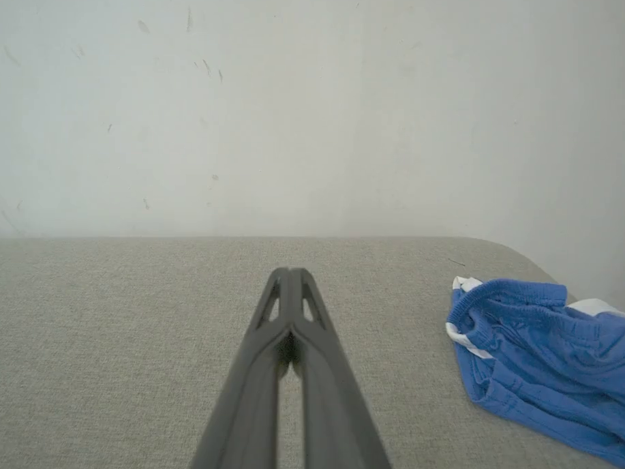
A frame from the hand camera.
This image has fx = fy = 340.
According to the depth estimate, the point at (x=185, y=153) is 51 cm from the camera.
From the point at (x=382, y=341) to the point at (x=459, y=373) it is 6 cm.
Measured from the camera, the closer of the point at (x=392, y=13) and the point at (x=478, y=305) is the point at (x=478, y=305).
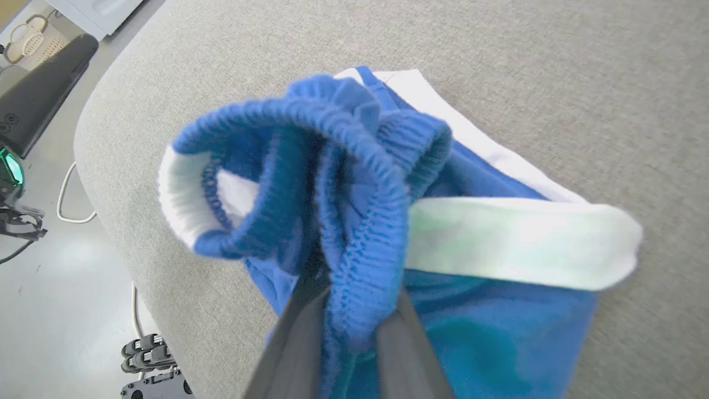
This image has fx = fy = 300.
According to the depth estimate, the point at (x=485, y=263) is 12 cm from the camera.
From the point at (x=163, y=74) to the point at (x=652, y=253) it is 41 cm.
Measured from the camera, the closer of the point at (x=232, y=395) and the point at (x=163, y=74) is the point at (x=232, y=395).
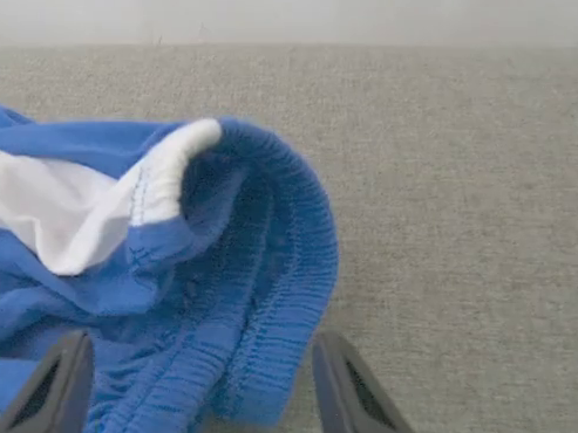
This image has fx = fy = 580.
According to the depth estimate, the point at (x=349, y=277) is 19 cm from the camera.
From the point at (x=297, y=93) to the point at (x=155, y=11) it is 20 cm.
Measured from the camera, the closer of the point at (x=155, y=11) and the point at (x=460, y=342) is the point at (x=460, y=342).
